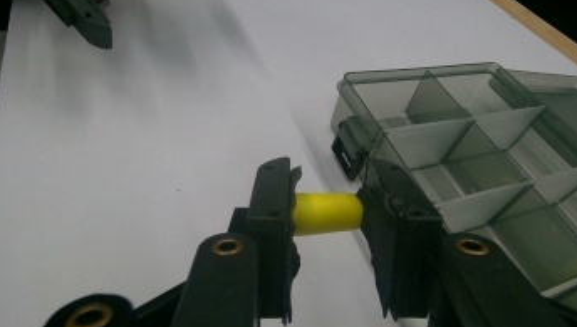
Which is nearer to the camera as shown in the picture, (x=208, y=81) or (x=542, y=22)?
(x=208, y=81)

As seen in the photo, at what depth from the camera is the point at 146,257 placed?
0.17 metres

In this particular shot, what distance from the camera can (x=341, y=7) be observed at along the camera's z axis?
0.37 m

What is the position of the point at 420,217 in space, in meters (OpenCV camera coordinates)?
(0.027, 0.011, 0.075)

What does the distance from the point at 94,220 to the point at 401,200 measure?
0.16m

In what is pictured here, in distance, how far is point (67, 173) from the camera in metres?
0.19

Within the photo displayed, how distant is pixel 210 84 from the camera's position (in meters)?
0.26

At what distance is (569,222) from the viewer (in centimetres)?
22.5

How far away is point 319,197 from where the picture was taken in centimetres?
10.4

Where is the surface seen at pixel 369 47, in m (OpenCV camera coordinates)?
(0.073, -0.104, 0.327)

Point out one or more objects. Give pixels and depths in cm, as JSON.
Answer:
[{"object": "small peg", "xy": [327, 213], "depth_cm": 10.0}]

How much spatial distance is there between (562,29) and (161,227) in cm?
156.4

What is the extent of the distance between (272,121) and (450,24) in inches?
10.34

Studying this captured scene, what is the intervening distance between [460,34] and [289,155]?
26.5cm

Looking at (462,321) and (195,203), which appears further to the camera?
(195,203)

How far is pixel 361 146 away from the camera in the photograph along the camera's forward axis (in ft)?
0.65

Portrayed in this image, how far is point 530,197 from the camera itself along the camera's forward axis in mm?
182

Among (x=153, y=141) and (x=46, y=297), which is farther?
(x=153, y=141)
